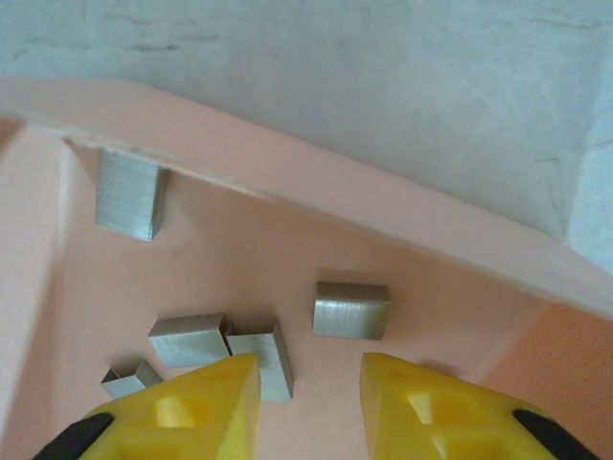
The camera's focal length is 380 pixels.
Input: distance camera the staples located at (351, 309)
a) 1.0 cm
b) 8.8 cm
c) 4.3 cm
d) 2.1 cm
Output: b
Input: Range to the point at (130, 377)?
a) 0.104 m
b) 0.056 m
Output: a
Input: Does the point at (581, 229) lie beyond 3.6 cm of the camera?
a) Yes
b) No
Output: a
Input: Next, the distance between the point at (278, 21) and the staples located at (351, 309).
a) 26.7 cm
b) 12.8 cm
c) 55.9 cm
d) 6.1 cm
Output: d
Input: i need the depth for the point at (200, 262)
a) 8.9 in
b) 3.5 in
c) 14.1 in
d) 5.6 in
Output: b
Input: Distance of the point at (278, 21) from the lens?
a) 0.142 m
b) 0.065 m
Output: b
